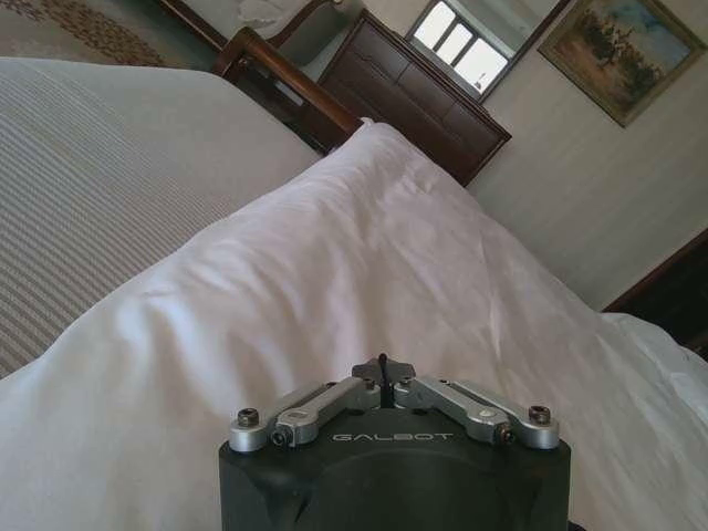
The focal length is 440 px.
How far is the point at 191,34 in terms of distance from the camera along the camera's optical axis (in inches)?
117.52

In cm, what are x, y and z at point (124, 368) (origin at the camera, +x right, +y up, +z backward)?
(-11.3, -4.7, -21.2)

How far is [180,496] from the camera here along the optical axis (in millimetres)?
168

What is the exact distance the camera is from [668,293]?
319.9 cm

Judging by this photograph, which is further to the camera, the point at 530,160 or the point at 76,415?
the point at 530,160

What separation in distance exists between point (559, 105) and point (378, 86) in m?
1.292

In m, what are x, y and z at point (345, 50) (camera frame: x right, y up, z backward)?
(-0.066, 1.341, -2.626)

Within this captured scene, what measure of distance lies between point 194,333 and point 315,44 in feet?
9.716

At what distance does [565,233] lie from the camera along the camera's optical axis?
3.295m

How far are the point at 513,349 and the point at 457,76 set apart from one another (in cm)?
287.4

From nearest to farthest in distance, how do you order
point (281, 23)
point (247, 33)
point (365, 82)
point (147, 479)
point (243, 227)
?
point (147, 479)
point (243, 227)
point (247, 33)
point (281, 23)
point (365, 82)

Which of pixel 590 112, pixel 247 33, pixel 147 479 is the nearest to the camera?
pixel 147 479

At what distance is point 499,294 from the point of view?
683 millimetres

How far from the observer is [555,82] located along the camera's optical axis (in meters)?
2.932

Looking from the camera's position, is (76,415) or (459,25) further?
(459,25)

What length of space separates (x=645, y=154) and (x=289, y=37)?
8.198ft

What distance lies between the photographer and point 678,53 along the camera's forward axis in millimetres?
2749

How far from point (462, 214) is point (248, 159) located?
49.7cm

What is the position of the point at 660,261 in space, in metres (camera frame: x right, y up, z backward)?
(2.284, 0.077, -3.252)

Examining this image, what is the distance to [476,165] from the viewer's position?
2.764 metres

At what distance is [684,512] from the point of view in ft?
1.732

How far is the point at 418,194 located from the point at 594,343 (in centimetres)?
49.3

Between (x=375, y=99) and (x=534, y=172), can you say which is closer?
(x=375, y=99)
